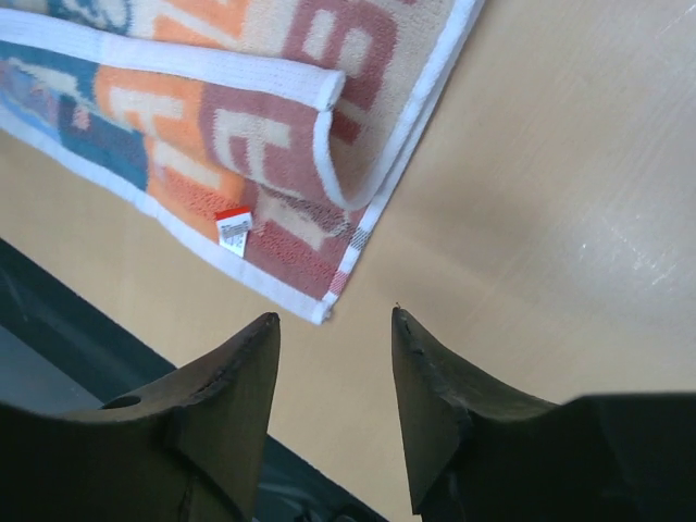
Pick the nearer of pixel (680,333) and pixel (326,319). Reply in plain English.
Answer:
Between pixel (326,319) and pixel (680,333), the nearer to the camera turns out to be pixel (680,333).
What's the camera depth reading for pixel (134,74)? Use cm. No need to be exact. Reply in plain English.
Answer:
The distance from the camera to pixel (134,74) comes out to 19 cm.
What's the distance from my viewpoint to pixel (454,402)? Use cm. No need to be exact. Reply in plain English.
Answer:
In camera coordinates, pixel (454,402) has a depth of 7 cm.
